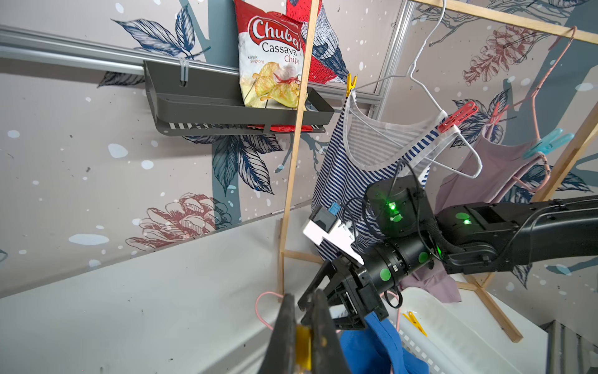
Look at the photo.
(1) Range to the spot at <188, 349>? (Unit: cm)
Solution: 37.6 cm
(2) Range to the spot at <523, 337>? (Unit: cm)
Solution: 52.6 cm
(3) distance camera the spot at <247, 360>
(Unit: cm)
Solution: 37.8 cm
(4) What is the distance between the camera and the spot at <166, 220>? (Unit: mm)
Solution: 571 mm
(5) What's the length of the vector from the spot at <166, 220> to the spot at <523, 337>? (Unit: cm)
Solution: 96.1 cm
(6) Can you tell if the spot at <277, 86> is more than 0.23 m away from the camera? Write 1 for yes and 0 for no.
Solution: 1
